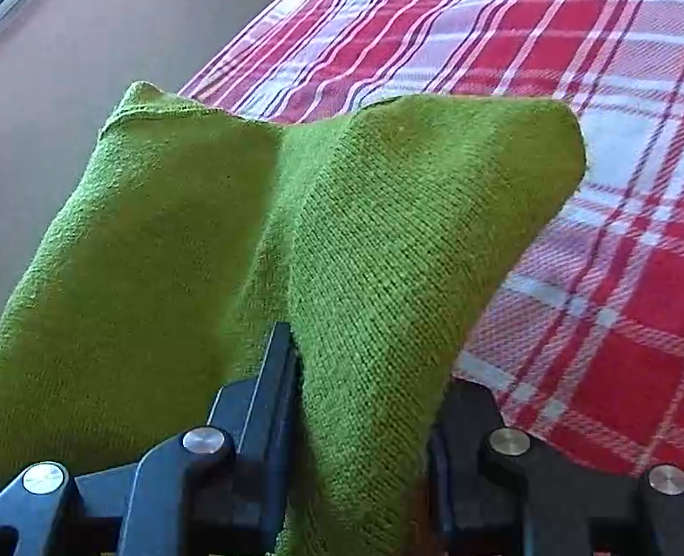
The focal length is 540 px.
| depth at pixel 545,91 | 10.2 in |
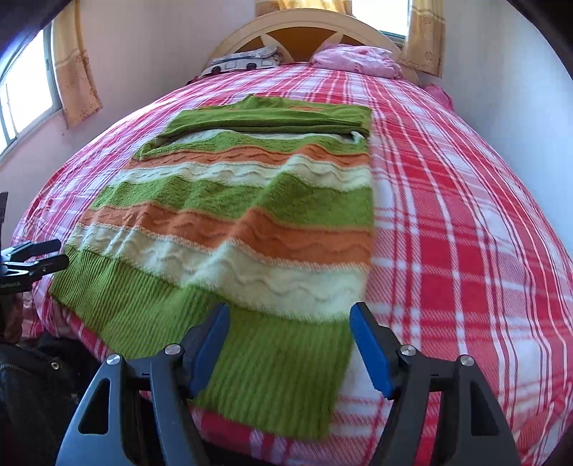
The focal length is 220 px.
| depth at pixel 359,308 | 4.0 in |
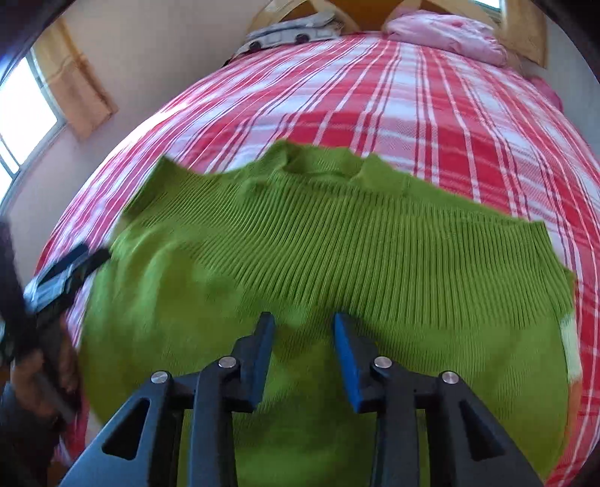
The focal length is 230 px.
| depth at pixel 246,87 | 17.0 in |
